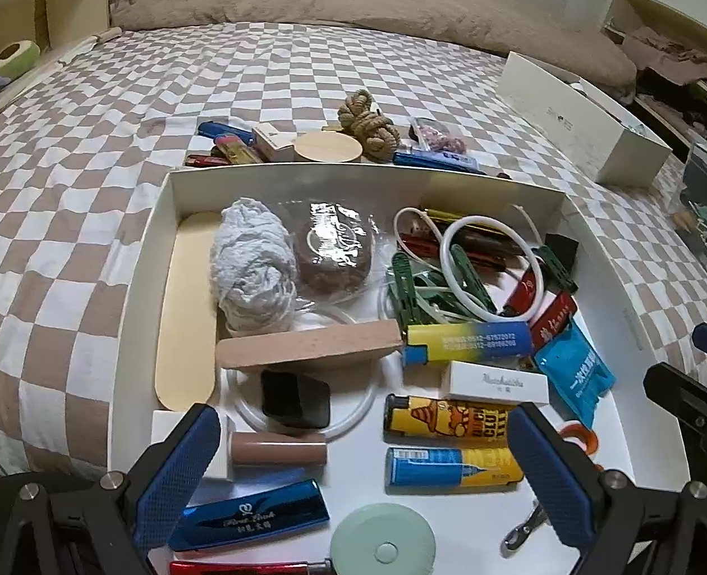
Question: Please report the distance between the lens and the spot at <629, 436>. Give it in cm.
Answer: 17.9

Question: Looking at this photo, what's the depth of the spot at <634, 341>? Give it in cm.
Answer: 18.9

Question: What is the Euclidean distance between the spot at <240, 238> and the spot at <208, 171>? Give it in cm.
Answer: 6.0

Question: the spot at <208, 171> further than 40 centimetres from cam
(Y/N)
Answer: N

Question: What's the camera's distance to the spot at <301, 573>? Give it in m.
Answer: 0.113

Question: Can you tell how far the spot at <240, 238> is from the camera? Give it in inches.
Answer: 6.9

